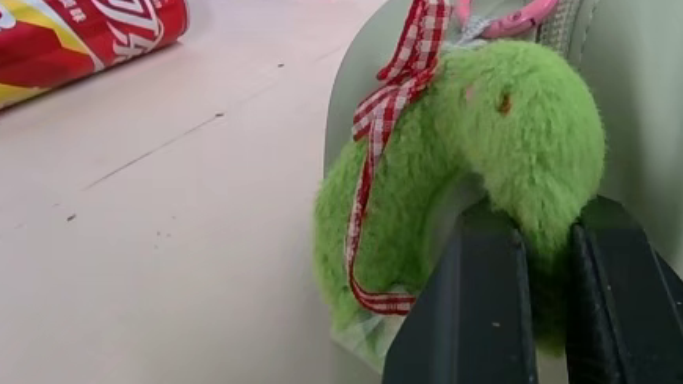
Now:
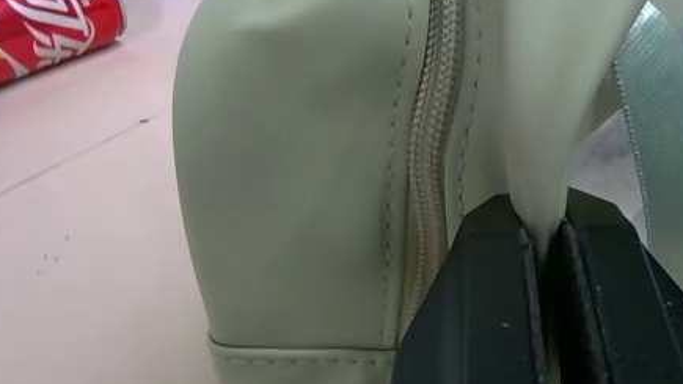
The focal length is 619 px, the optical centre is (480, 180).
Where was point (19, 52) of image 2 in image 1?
[100, 49]
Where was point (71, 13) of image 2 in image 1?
[146, 14]
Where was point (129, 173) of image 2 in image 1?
[215, 160]
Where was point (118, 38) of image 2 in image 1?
[179, 38]
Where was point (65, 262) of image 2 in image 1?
[176, 237]
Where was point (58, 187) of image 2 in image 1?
[154, 172]
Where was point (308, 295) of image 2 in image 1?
hidden
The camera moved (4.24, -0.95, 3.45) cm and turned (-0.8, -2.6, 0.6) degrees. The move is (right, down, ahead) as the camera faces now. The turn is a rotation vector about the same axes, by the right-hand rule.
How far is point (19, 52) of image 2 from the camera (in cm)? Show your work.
Same point in image 1: (100, 49)
Lens distortion: too large to triangulate
Depth by eye ≈ 31.7 cm
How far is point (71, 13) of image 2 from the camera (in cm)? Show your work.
Same point in image 1: (146, 14)
Lens distortion: too large to triangulate
Depth by eye ≈ 33.3 cm
